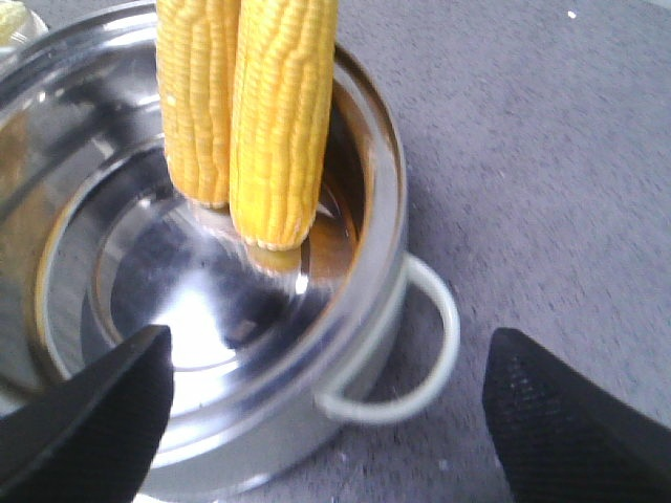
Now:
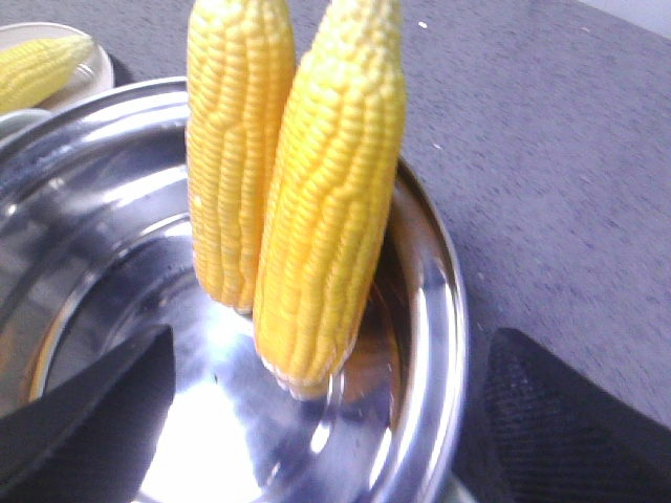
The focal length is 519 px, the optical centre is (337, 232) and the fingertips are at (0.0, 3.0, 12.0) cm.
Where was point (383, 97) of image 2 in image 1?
out of view
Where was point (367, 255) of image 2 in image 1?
[320, 115]
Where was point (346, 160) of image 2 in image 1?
[297, 26]
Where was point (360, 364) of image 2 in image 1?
[321, 242]
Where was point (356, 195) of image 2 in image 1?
[308, 57]
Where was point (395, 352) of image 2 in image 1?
[349, 218]
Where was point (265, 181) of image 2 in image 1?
[228, 71]
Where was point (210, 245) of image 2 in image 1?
[185, 140]
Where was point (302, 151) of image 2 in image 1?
[262, 24]
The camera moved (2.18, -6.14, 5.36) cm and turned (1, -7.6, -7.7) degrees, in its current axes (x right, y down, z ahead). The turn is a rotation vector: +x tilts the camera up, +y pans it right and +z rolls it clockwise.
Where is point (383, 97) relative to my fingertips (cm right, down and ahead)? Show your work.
Same point in image 1: out of view, so can't triangulate
Depth ≈ 16.9 cm
Right of the camera = (x − centre x) × depth / focal length = (383 − 337) × 16.9 / 519 = 1.5 cm
Down from the camera = (y − centre y) × depth / focal length = (97 − 232) × 16.9 / 519 = -4.4 cm
Offset = (right, down, depth) − fingertips = (1.5, -4.4, 16.9) − (0.0, 3.0, 12.0) = (1.5, -7.4, 4.9) cm
Would closing now pinch that exact spot? no
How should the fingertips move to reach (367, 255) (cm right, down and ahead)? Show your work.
Same point in image 1: (320, 115)
Lens distortion: small
Without the rotation = (320, 115) rotated by (-1, 7.6, 7.7) degrees = (404, 127)
Disparity in y = 127 − 255 = -128 px
Pixels from centre = 127 − 232 = -105 px
Depth = (focal length × move down − pixels from centre × move ahead) / disparity = (519 × (-6.14) − (-105) × 5.36) / (-128) = (-3186.66 − (-562.8)) / (-128) = -2623.86 / (-128) = 20.5 cm
Right of the camera = (x − centre x) × depth / focal length = (367 − 337) × 20.5 / 519 = 1.2 cm
Down from the camera = (y − centre y) × depth / focal length = (255 − 232) × 20.5 / 519 = 0.9 cm
Offset = (right, down, depth) − fingertips = (1.2, 0.9, 20.5) − (0.0, 3.0, 12.0) = (1.2, -2.1, 8.5) cm
Would closing now pinch that exact spot? no
